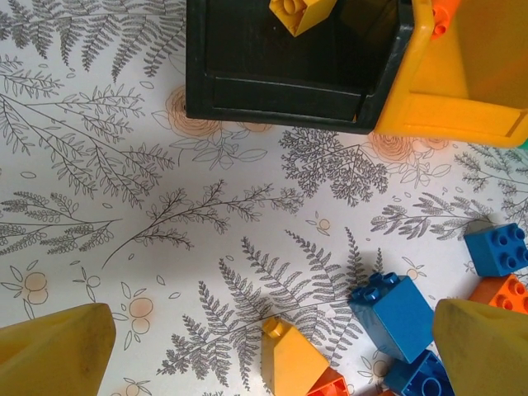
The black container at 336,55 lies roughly 21.7 centimetres from the fingertips.
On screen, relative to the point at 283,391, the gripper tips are higher.
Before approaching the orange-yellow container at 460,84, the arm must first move 16.3 centimetres right and 4.1 centimetres up.
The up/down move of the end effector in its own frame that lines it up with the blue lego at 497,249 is 5.9 centimetres down.
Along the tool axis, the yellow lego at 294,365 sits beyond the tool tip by 4.2 centimetres.
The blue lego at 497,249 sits 20.8 centimetres from the gripper's fingertips.
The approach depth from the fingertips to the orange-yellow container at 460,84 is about 21.8 centimetres.
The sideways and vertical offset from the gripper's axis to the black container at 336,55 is 5.1 centimetres right and 6.3 centimetres up.
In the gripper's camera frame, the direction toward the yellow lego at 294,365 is down.
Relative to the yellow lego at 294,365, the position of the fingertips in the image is higher.
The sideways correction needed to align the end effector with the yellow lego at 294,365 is 1.2 centimetres right.
